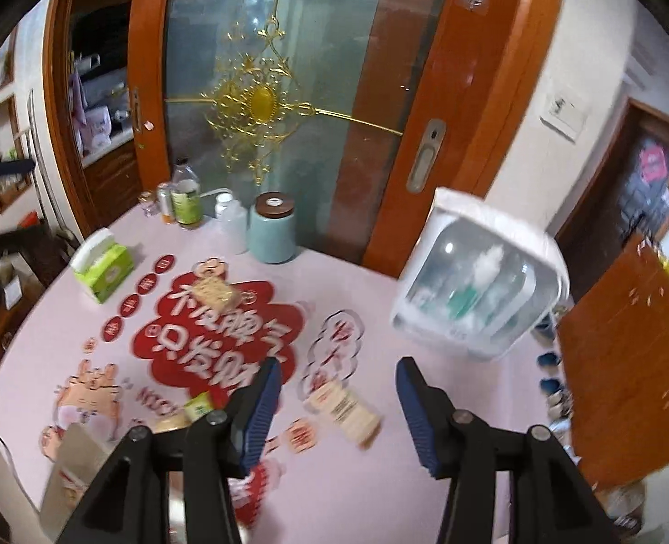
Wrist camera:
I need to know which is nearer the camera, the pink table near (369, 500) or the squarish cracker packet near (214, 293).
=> The pink table.
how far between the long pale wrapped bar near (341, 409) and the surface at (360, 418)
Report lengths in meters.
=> Around 0.035 meters.
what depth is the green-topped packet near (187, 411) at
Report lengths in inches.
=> Around 14.0 inches.
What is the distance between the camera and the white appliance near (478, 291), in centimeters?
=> Around 42.9 centimeters.
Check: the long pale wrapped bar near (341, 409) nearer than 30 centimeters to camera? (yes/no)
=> No.
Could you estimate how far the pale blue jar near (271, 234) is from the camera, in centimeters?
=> Around 57.0 centimeters.
